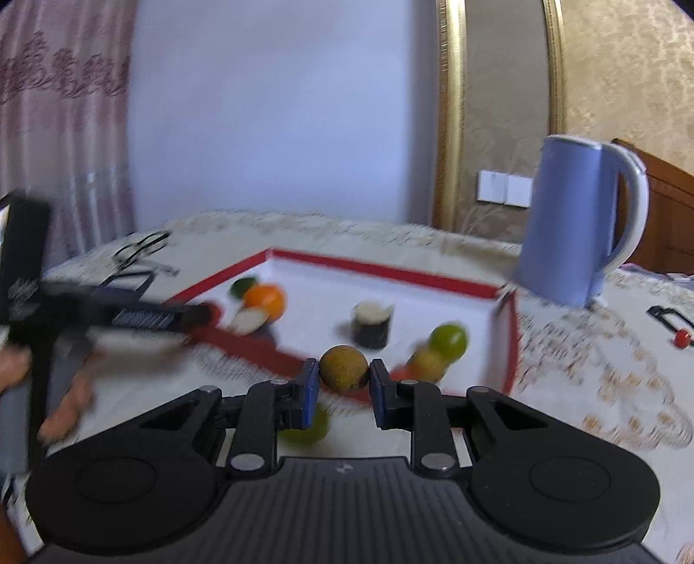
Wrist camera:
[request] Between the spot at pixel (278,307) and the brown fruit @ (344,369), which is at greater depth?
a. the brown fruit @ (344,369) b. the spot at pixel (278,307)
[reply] b
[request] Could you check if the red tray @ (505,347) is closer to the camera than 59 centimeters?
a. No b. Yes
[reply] b
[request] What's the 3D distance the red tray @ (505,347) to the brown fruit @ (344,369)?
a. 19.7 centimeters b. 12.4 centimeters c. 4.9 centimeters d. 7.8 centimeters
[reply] a
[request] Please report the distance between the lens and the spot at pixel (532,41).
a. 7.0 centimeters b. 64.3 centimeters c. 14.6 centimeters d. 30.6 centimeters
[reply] b
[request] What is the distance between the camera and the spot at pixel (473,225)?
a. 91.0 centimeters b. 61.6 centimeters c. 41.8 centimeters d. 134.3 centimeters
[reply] a
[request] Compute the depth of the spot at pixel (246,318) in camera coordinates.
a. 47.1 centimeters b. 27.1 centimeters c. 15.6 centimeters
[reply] b
